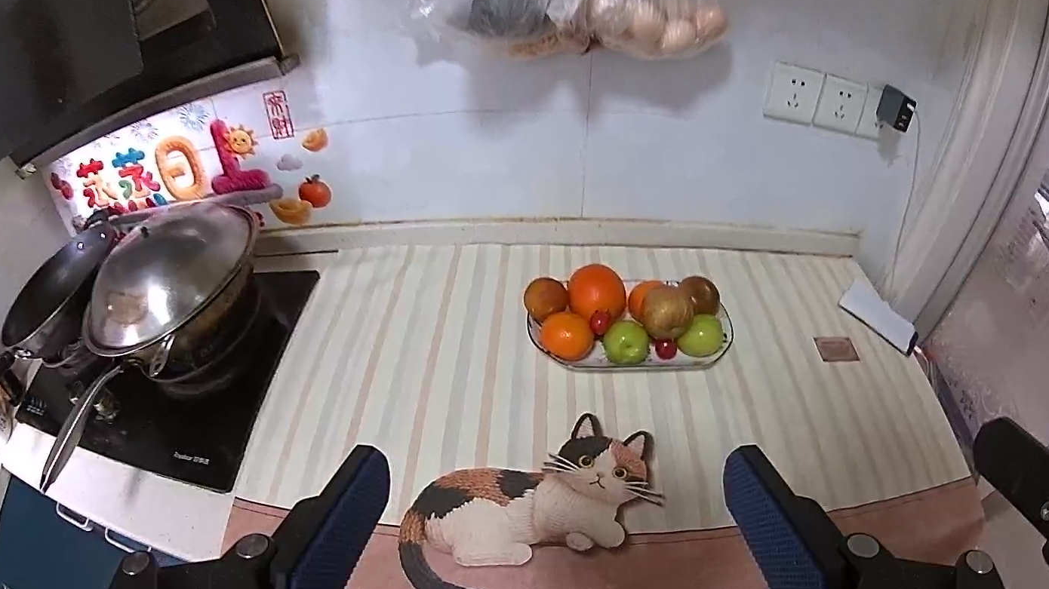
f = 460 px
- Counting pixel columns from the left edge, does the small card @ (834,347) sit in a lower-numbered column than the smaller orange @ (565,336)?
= no
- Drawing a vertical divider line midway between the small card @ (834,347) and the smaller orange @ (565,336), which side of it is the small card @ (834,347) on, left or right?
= right
